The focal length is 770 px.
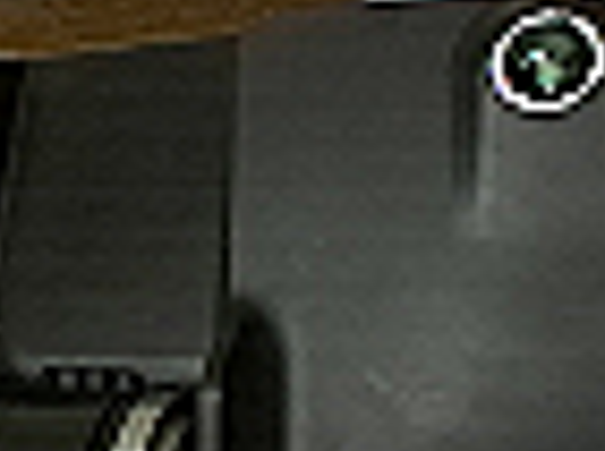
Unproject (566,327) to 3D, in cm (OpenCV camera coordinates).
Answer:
(13.2, 5.3, 41.2)

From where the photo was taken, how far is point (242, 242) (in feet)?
1.467

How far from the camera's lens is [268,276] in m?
0.440

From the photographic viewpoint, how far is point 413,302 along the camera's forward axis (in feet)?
1.397

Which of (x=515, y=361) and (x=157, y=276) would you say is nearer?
(x=515, y=361)

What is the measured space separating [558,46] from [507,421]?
0.650 ft

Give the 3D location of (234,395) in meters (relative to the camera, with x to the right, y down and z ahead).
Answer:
(-0.038, 0.095, 0.424)

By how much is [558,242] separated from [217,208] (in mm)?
200

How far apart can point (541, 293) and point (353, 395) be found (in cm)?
11.0

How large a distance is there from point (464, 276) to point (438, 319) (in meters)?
0.026

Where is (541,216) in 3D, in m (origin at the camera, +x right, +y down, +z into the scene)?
(0.123, -0.004, 0.425)

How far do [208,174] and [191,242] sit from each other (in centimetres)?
4.8

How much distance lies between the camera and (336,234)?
1.445ft

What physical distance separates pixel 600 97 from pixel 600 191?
50 mm

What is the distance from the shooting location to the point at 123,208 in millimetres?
513

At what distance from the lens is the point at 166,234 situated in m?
0.497

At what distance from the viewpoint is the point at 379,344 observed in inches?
16.64

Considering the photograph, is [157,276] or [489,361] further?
[157,276]

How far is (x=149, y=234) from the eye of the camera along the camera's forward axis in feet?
1.644

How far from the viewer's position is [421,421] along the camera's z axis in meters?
0.411
